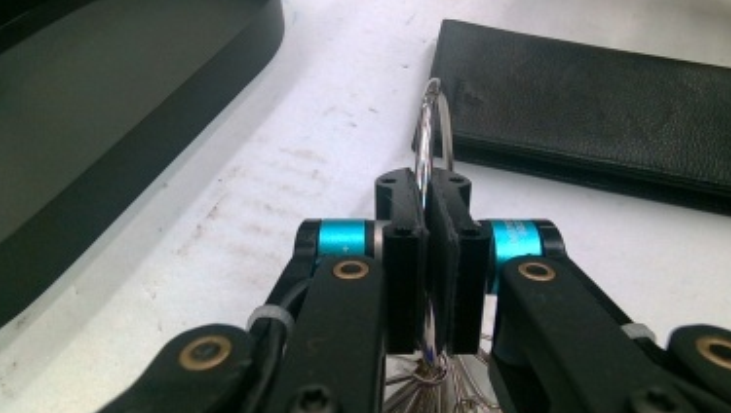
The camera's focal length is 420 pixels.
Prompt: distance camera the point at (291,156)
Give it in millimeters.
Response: 200 mm.

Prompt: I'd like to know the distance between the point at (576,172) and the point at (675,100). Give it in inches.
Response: 2.8 in.

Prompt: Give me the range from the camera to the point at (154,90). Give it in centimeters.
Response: 22.3 cm.

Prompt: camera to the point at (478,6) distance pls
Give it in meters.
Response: 0.279 m.

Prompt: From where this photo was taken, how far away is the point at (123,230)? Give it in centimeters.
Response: 17.6 cm.

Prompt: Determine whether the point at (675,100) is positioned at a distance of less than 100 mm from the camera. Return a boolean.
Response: False

